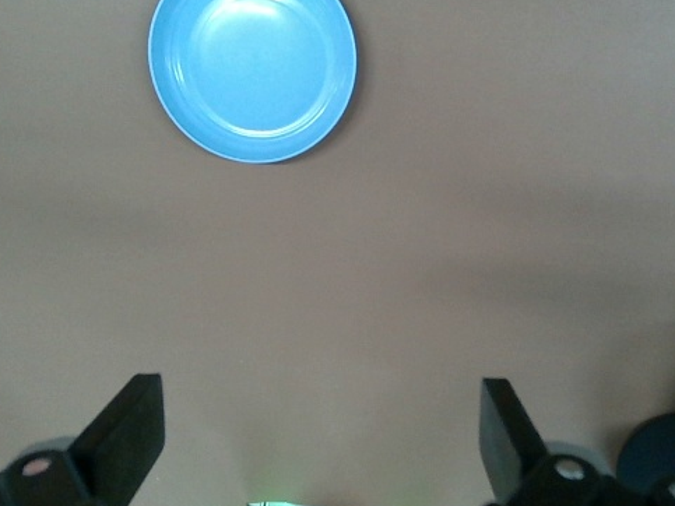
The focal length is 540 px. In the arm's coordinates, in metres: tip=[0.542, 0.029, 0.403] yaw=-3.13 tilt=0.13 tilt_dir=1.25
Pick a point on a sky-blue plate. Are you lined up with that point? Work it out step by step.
Sky-blue plate: at (250, 56)
Where the gripper would land: (364, 160)
Error right in the image ≈ -0.110 m
Error up in the image ≈ 0.104 m
Image right, in the arm's axes = (cos(yaw), sin(yaw)) = (cos(-3.13), sin(-3.13)) = (-1.000, -0.012)
Image up, in the arm's axes = (-sin(yaw), cos(yaw)) = (0.012, -1.000)
Move = error right · image right + error up · image up = -0.110 · (-1.000, -0.012) + 0.104 · (0.012, -1.000) = (0.111, -0.103) m
Goal = tip + move = (0.542, 0.029) + (0.111, -0.103) = (0.653, -0.074) m
Distance to move = √(0.111² + (-0.103)²) = 0.151 m
Lined up (within 0.02 m)? 0.151 ≥ 0.02, so no
